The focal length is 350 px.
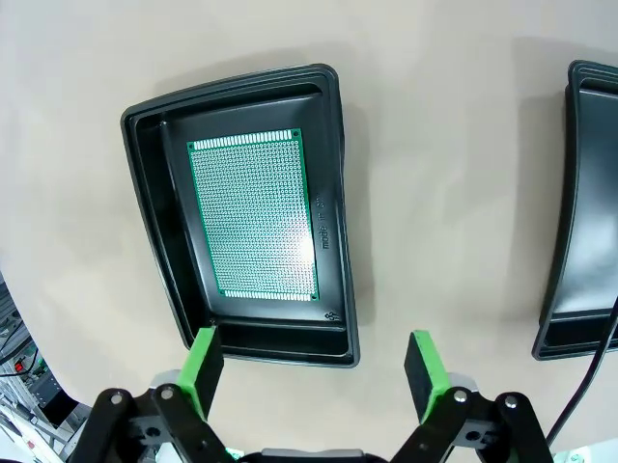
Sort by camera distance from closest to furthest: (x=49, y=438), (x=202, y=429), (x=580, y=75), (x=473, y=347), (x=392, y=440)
(x=202, y=429) → (x=580, y=75) → (x=473, y=347) → (x=392, y=440) → (x=49, y=438)

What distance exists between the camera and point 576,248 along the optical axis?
183 millimetres

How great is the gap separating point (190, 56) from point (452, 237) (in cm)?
20.7

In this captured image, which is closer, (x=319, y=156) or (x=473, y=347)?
(x=319, y=156)

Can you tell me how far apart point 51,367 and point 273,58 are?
0.547m

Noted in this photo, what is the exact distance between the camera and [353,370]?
0.876 feet

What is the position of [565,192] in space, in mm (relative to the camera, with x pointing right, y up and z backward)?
(157, 30, -168)

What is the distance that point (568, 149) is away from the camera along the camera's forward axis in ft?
0.517

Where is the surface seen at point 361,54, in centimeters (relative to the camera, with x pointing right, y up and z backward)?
(3.0, 10.7, -17.5)

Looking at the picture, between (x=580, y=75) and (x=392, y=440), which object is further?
(x=392, y=440)

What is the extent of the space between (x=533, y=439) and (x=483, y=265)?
0.156m

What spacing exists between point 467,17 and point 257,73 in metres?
0.124

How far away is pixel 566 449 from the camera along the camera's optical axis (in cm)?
26.4

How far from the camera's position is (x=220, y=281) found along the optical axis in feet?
0.839

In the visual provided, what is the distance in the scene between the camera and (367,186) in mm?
206

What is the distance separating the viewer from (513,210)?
0.190 metres

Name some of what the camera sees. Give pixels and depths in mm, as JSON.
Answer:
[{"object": "empty ESD tray", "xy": [576, 193], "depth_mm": 146}]

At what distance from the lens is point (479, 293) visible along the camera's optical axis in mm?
217
